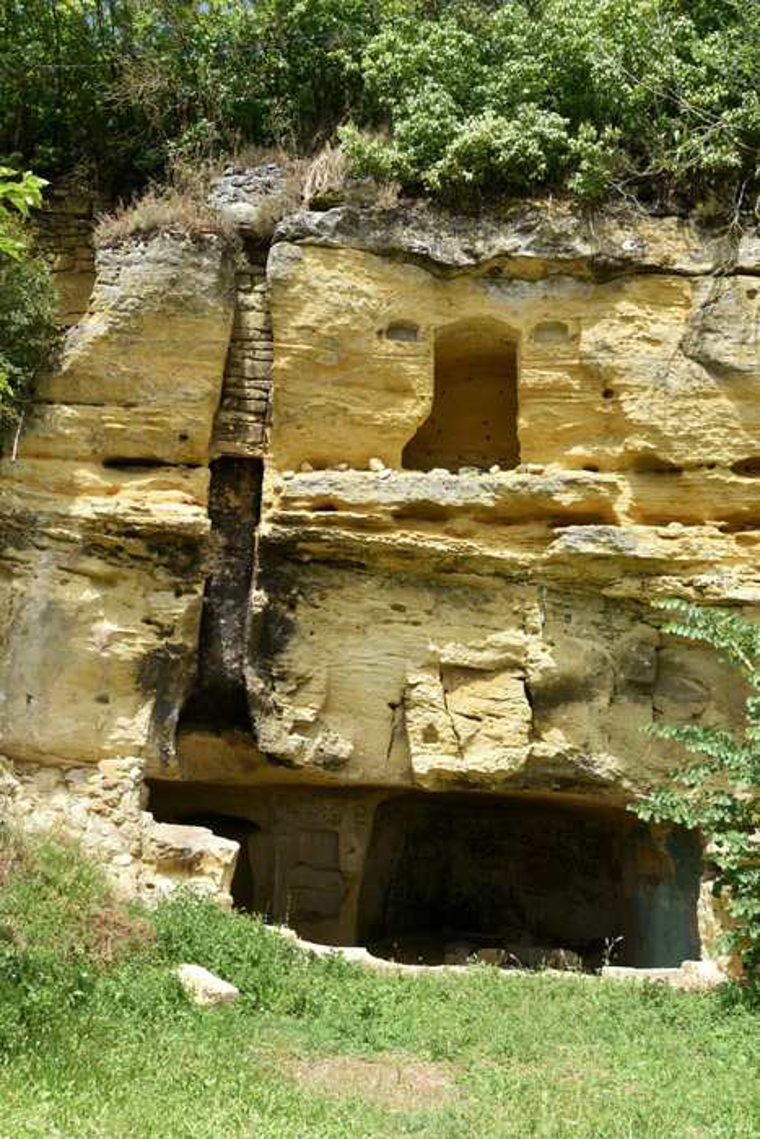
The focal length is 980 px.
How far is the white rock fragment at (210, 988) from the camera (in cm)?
541.0
